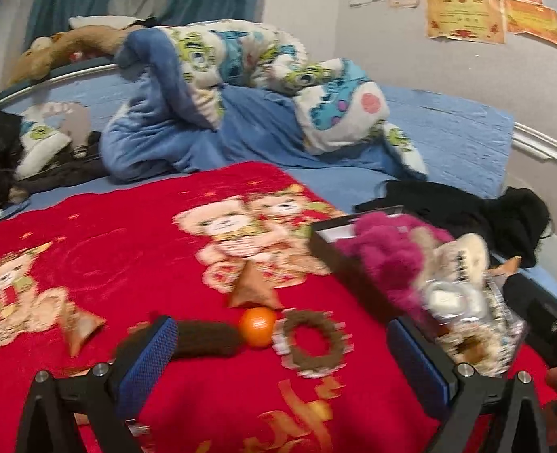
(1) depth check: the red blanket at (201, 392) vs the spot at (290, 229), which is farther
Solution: The spot at (290, 229).
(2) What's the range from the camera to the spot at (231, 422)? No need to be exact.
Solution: 14 cm.
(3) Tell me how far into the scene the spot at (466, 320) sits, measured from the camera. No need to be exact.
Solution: 16 cm.
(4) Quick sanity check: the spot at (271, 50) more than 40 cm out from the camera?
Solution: Yep.
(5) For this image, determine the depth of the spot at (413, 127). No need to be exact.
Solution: 87 cm.
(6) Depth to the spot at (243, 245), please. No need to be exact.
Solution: 35 cm.
